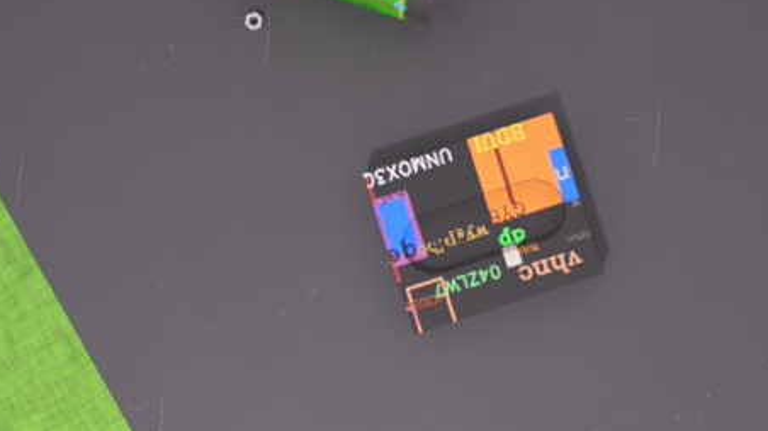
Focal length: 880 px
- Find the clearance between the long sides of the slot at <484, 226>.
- 38 millimetres
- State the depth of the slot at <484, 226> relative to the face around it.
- 5 millimetres
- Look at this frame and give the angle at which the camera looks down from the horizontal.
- 84 deg
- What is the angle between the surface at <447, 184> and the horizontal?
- 0 deg
